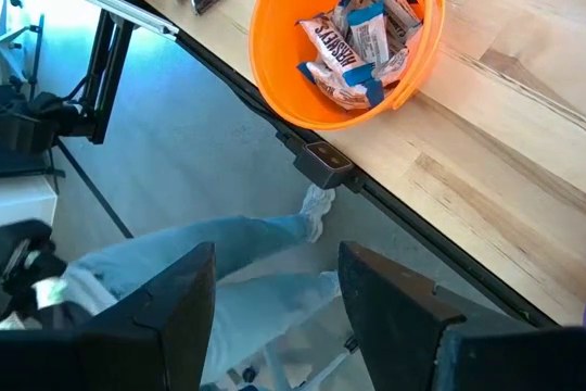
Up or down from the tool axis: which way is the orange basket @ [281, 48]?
up
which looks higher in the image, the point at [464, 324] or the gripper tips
the gripper tips
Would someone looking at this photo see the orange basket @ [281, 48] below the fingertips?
no
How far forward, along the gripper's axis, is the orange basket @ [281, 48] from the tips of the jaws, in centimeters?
about 26 centimeters
